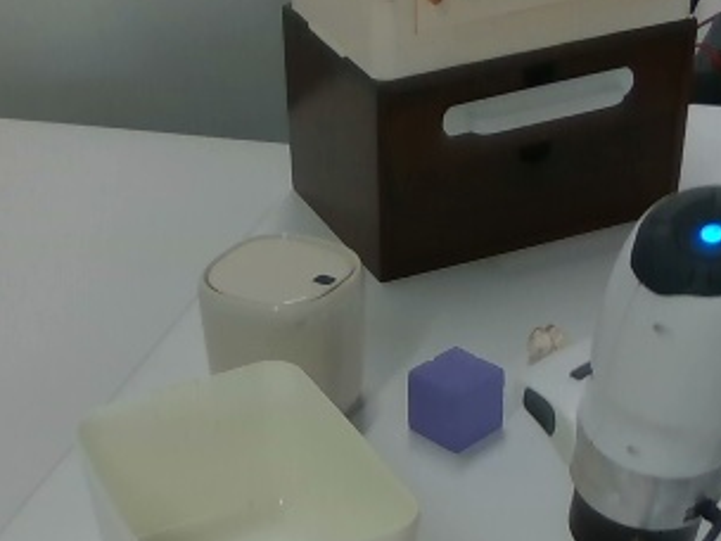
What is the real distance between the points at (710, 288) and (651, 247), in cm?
3.6
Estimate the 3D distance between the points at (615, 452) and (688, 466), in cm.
3.8
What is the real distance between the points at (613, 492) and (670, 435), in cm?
5.9
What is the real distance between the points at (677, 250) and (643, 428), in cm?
10.0
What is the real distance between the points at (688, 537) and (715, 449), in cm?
9.1
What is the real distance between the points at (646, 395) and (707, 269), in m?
0.07
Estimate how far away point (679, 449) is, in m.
0.74
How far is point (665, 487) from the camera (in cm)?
75.6
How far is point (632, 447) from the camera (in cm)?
74.5
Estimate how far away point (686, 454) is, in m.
0.74
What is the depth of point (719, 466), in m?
0.75
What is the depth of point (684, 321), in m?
0.67
